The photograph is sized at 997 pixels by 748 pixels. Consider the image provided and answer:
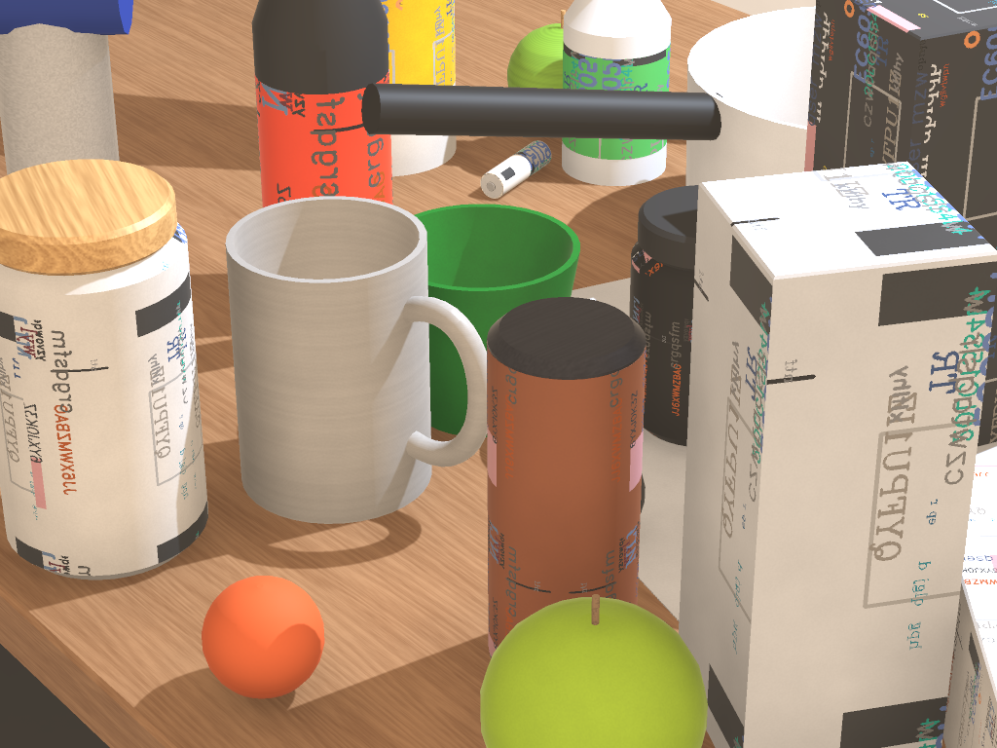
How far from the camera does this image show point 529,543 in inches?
29.60

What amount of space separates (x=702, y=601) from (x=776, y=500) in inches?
3.24

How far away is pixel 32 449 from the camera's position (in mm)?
816

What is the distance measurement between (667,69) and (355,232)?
30.7cm

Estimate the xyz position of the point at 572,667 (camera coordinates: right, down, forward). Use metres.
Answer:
(0.023, 0.091, 0.691)

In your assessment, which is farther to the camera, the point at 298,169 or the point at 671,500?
the point at 298,169

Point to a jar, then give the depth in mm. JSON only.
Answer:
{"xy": [97, 371], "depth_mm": 797}

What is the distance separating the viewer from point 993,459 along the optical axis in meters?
0.922

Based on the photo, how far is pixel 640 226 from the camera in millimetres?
902

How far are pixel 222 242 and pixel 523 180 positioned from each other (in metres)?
0.165

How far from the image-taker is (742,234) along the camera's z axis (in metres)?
0.667

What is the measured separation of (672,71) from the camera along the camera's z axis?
1.307 meters

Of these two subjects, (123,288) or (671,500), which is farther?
(671,500)

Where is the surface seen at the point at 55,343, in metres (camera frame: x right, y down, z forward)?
(-0.157, -0.011, 0.791)

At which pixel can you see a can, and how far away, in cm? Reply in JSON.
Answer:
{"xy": [563, 457], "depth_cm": 73.2}

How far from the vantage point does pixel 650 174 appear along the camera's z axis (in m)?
1.169

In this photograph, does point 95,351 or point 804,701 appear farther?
point 95,351

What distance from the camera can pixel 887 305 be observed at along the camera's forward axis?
0.655m

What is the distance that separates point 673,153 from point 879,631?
52.8 centimetres
